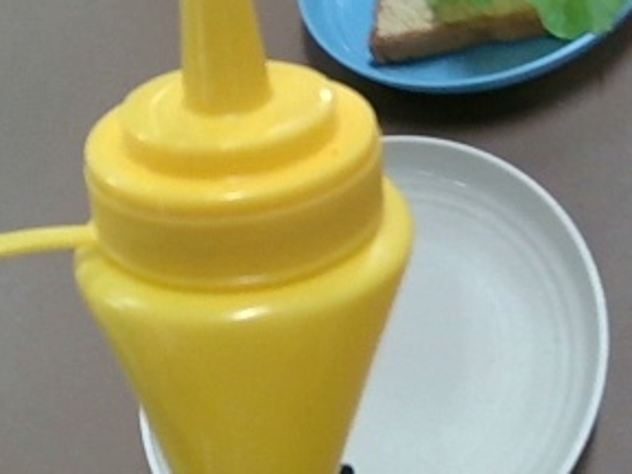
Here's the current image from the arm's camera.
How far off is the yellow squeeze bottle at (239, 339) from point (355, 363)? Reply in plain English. The segment joining point (355, 363) and the yellow squeeze bottle at (239, 339) has a length of 1.7 centimetres.
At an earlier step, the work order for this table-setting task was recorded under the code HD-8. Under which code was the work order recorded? HD-8
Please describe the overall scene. A yellow squeeze bottle with a pointed nozzle stands out in the foreground, partly covering an empty white plate. Behind it, a blue plate holding bread and a green leafy item is partly visible at the upper right. The items are set against a plain greyish-brown surface.
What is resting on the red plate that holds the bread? The plate is blue; a green leafy item is with the bread.
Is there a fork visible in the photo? No, there is not.
